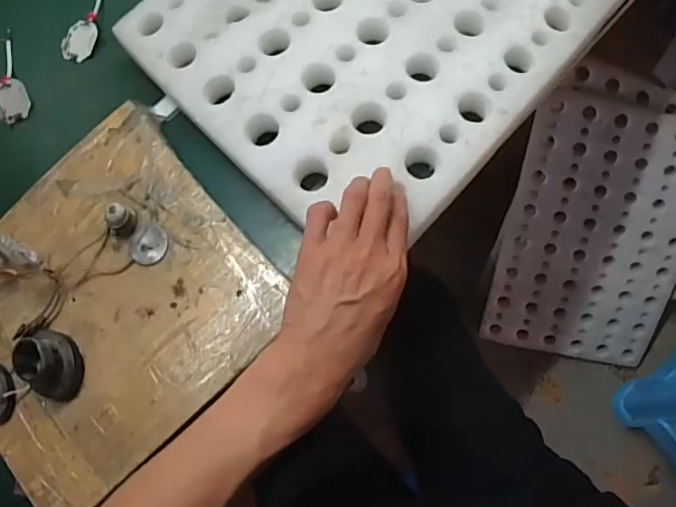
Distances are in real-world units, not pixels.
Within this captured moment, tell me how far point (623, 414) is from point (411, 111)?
0.934m

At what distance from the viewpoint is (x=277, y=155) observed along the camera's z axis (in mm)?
468

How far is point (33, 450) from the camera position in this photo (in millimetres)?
439

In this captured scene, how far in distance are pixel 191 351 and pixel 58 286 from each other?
14.5 centimetres

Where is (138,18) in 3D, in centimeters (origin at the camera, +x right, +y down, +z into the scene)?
(-21.9, -23.6, 52.3)

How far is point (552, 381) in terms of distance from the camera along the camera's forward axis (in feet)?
3.722

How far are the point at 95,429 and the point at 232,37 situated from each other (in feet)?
1.267

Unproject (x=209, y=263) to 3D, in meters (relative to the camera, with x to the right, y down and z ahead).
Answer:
(-0.109, 0.011, 0.465)

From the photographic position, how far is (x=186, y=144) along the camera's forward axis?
52.7cm

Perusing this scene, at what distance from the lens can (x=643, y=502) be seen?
103.8 cm

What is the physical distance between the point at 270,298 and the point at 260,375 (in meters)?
0.109

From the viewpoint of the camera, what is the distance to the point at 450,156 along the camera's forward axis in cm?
45.4

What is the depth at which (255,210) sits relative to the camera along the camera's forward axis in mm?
497

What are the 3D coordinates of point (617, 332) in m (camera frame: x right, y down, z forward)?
(0.583, 0.187, 1.070)

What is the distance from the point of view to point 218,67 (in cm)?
49.8

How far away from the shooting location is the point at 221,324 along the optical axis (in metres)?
0.454
